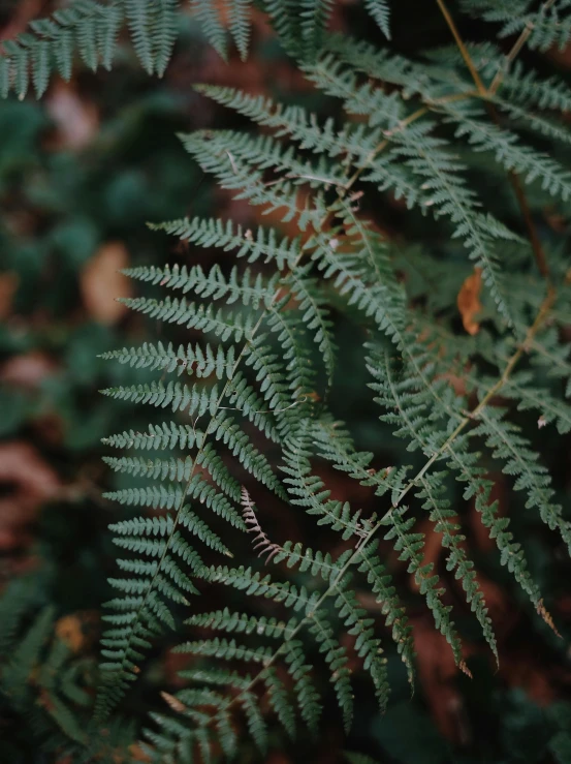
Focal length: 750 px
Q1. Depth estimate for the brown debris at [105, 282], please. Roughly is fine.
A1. Depth: 0.61 meters.

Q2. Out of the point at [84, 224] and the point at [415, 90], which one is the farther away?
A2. The more distant is the point at [84, 224].

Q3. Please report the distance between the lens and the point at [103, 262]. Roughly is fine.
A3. Estimated at 0.61 meters.

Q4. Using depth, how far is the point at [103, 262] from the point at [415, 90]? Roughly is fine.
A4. My estimate is 0.33 meters.

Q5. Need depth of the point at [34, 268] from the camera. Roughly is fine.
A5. It's roughly 0.59 meters from the lens.

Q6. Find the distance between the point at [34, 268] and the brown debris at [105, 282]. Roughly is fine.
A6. Approximately 0.06 meters.

